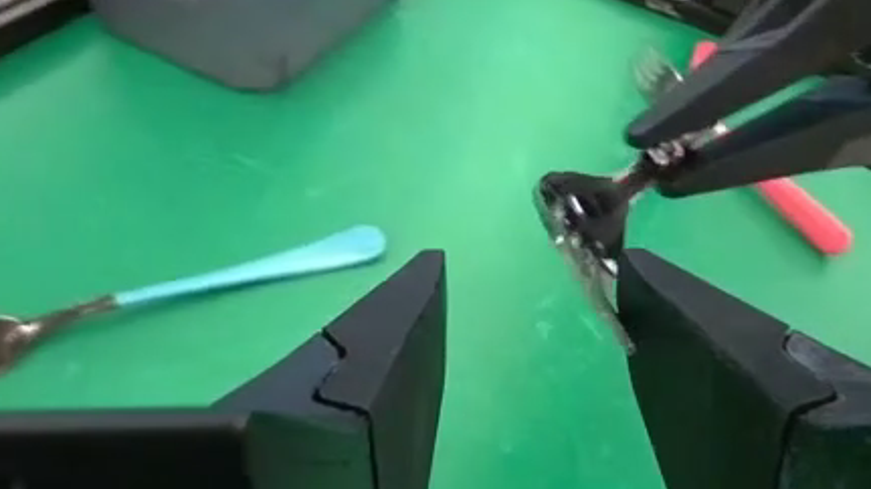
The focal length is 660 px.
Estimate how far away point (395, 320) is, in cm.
7.8
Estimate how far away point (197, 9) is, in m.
0.328
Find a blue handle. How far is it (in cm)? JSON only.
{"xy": [348, 249], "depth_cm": 29.2}
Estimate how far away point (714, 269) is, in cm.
33.6
